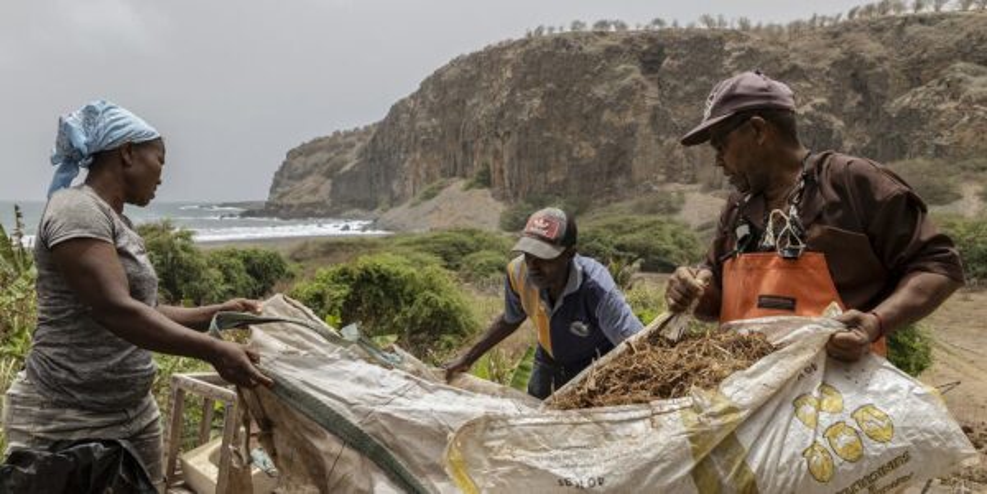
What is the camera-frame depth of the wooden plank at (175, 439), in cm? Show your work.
Edges: (178, 380), (170, 487)
Actual span across the line of sight ~ 40.7 cm
Apparent span = sqrt((178 - 170)**2 + (487 - 380)**2) = 107 px
Focal length ~ 820 px
Distance from the camera = focal length * actual span / apparent span = 820 * 40.7 / 107 = 311.9 cm
